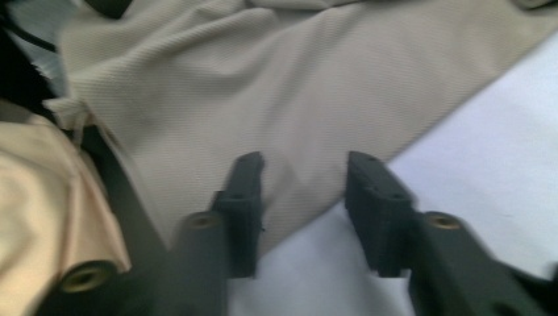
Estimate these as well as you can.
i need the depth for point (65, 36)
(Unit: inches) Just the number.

6.6

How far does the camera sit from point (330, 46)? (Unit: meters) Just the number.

0.164

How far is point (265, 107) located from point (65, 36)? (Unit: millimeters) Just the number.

129

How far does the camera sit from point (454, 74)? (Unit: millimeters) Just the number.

140

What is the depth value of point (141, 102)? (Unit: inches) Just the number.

5.6

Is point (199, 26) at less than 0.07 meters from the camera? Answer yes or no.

No

